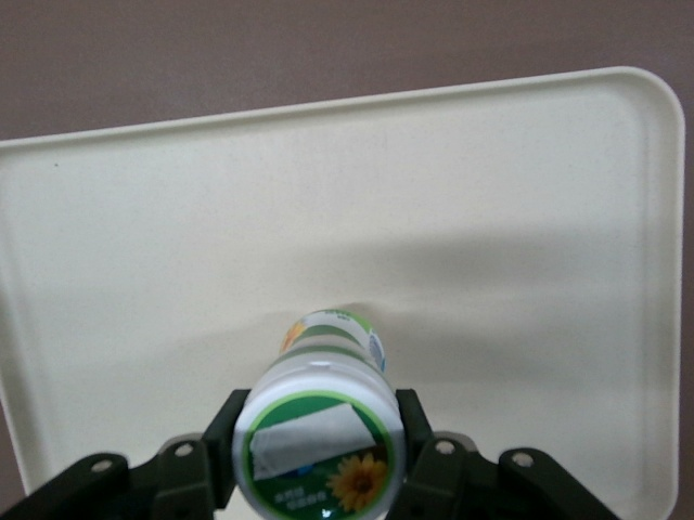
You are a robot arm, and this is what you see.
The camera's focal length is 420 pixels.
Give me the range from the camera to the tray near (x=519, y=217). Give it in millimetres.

229 mm

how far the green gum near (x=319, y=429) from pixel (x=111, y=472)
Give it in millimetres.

54 mm

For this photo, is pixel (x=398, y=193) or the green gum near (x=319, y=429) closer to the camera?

The green gum near (x=319, y=429)

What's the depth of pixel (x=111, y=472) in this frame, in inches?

3.8 in

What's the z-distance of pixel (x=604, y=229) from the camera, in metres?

0.229 m

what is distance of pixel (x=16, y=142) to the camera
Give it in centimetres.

22.2 cm

